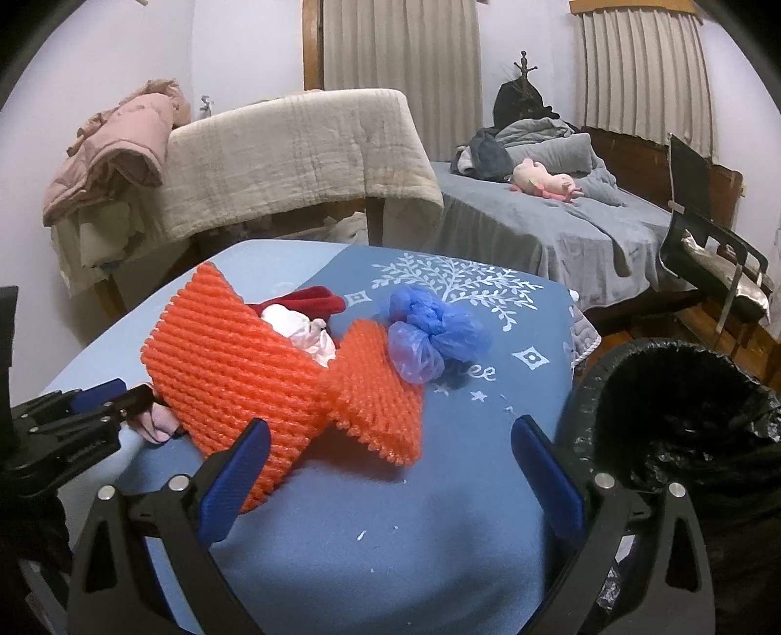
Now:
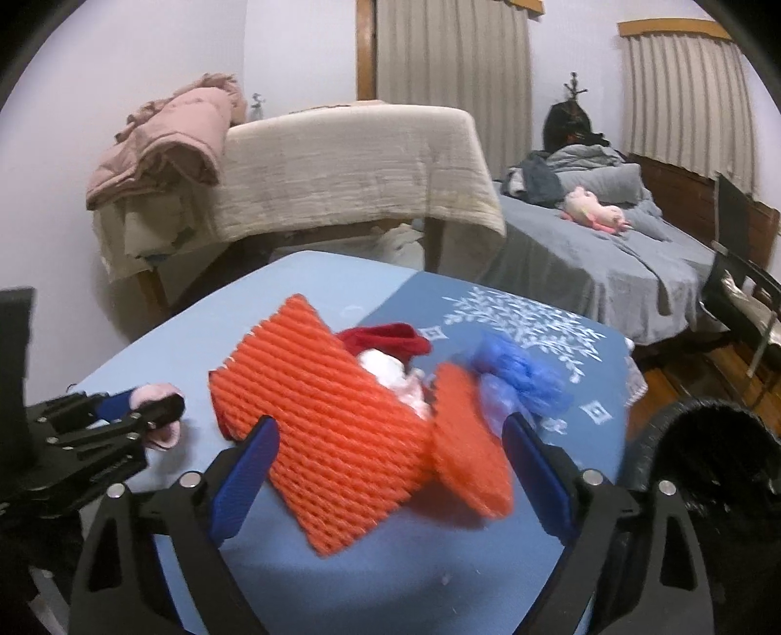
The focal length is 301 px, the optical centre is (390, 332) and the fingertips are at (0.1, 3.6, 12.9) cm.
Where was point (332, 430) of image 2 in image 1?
[232, 378]
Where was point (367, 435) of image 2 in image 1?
[264, 381]
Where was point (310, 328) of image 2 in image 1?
[214, 288]
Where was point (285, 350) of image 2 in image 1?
[193, 311]
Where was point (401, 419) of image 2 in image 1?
[296, 364]
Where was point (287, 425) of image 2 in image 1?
[196, 379]
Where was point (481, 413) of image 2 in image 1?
[389, 359]
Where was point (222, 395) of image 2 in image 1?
[150, 364]
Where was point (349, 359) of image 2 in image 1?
[246, 311]
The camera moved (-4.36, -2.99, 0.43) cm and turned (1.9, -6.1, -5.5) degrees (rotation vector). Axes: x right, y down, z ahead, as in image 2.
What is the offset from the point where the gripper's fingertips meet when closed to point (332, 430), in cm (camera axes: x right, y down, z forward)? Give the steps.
Match in image 1: (232, 378)
Lens distortion: too large to triangulate
Depth by eye ≈ 15.5 cm
Right of the camera ≈ -3.2 cm
Down from the camera ≈ 5.3 cm
Offset = (right, down, depth) − fingertips = (-3.2, 5.3, 15.5) − (0.1, 3.6, 12.9) = (-3.3, 1.7, 2.6) cm
Between the fingers? no
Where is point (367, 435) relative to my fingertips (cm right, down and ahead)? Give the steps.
Match in image 1: (264, 381)
Lens distortion: too large to triangulate
Depth by eye ≈ 15.4 cm
Right of the camera ≈ -1.2 cm
Down from the camera ≈ 5.5 cm
Offset = (right, down, depth) − fingertips = (-1.2, 5.5, 15.4) − (0.1, 3.6, 12.9) = (-1.3, 1.9, 2.5) cm
Between the fingers? no
